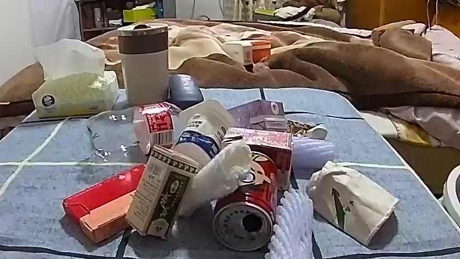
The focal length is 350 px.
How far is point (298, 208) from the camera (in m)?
0.271
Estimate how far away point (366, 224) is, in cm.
26.9
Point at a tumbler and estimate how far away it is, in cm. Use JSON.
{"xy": [144, 63], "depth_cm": 54.1}
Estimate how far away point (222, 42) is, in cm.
110.9
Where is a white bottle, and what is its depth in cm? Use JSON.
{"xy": [201, 137], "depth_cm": 36.0}
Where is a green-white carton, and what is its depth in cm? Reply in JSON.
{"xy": [161, 196], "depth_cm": 27.5}
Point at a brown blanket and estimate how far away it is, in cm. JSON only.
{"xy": [368, 69], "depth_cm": 78.7}
